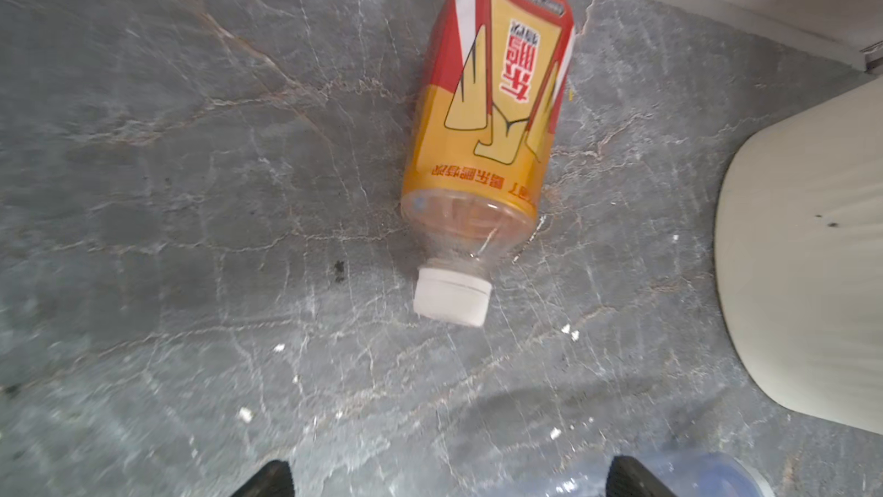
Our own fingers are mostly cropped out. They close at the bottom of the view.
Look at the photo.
For alignment with the orange-labelled plastic bottle located at (487, 131), what lateral step should the arm take (m)? Leave out the unit. Positive means left.
-0.015

How far should you strafe to line up with the bin located at (851, 280) (m)? Leave out the unit. Count left as positive.
-0.217

Along the approach direction, how far is the orange-labelled plastic bottle located at (487, 131) past the fingertips (m)? Leave out the unit.
0.081

Measured only along the gripper's pointing direction, how far away from the fingertips is the bin located at (851, 280) (m)? Leave out the unit.
0.112

Q: Based on the wrist camera image, which vertical direction must the end effector shift to point directly at the orange-labelled plastic bottle located at (487, 131)?
up

